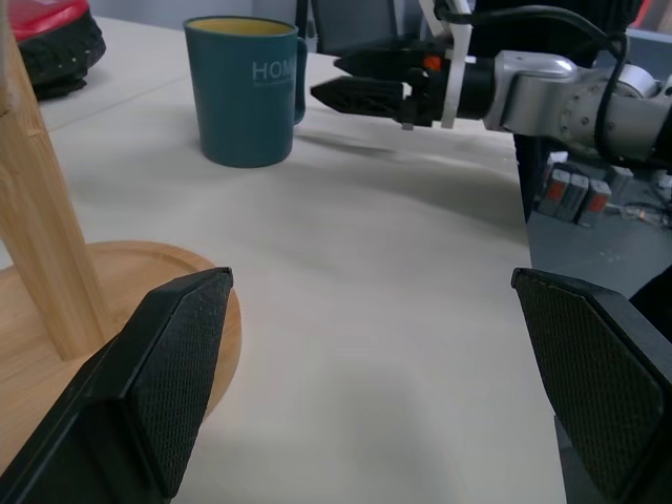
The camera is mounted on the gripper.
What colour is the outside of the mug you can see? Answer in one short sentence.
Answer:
The outside of the mug is dark teal.
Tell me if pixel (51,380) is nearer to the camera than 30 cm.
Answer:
Yes
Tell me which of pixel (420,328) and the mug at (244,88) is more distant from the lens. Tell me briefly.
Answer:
The mug at (244,88) is deeper.
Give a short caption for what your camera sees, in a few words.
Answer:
Robot gripper reaching toward a mug
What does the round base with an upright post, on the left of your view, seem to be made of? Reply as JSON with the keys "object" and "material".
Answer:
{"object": "round base with upright post", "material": "wood"}
